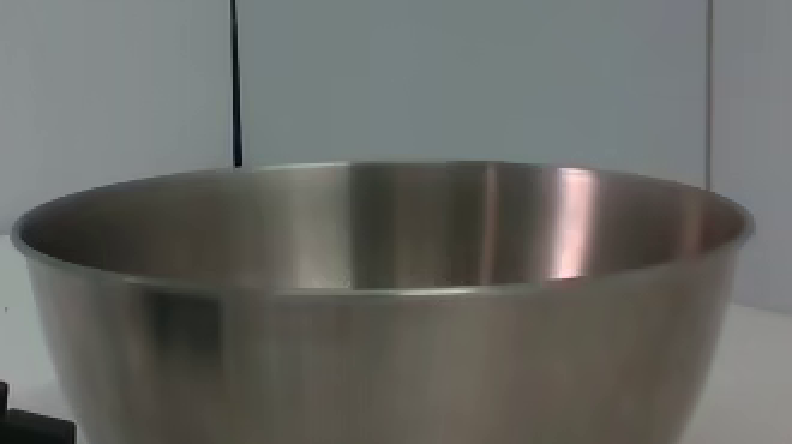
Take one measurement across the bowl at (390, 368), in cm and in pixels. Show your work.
Real size ≈ 17.8 cm
Edges: (56, 368), (706, 368)
Size in pixels = 706 − 56 = 650 px
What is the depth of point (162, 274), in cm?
51.0
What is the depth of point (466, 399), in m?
0.353
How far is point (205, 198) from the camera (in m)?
0.532
